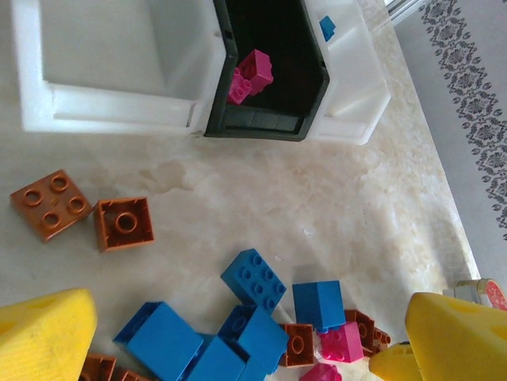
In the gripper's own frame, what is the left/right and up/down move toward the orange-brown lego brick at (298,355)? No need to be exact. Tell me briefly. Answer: Shift it 2 inches to the right and 6 inches down.
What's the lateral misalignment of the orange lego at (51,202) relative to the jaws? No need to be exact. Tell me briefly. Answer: From here, 5 inches to the left.
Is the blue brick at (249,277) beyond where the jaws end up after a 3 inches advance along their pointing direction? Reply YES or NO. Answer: YES
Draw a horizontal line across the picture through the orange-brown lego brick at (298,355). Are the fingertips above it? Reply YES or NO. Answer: YES.
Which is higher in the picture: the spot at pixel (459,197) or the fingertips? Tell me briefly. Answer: The spot at pixel (459,197) is higher in the picture.
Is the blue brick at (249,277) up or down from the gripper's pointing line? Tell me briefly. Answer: Shift down.
